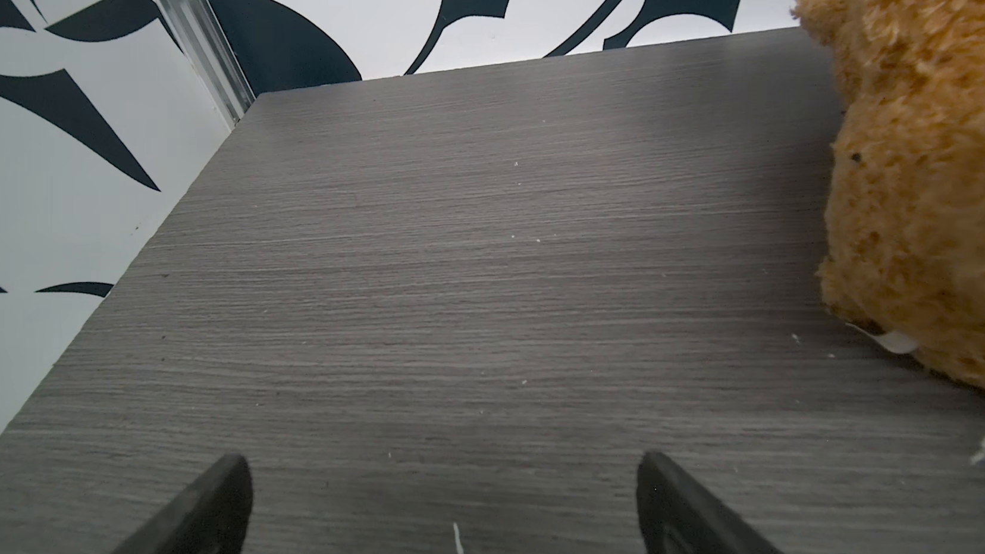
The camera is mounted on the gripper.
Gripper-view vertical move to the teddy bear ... up
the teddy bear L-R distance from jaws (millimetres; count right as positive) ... +151
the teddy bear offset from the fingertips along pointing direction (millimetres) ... 84
